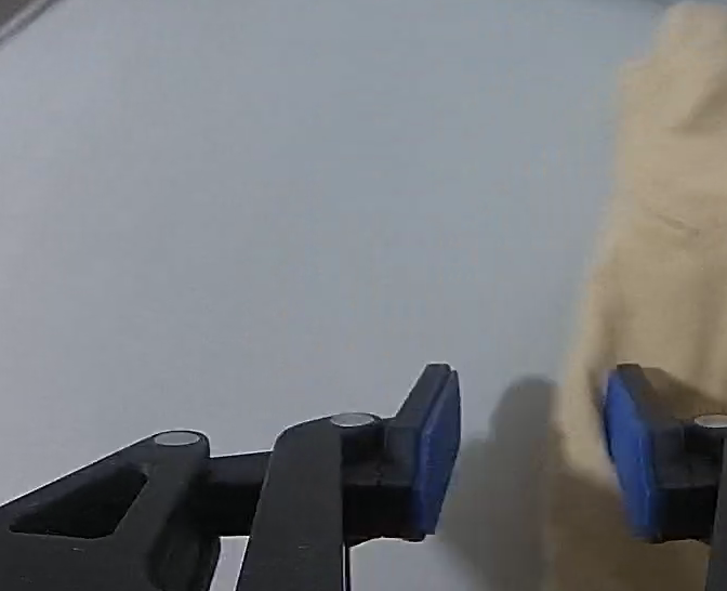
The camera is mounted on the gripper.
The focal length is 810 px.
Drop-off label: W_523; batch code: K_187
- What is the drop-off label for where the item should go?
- W_523
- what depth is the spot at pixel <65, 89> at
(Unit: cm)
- Approximately 31.1 cm.
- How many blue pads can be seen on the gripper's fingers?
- There are two blue pads.
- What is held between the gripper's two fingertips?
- Nothing, the gripper is open
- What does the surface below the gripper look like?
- A plain, pale grey surface
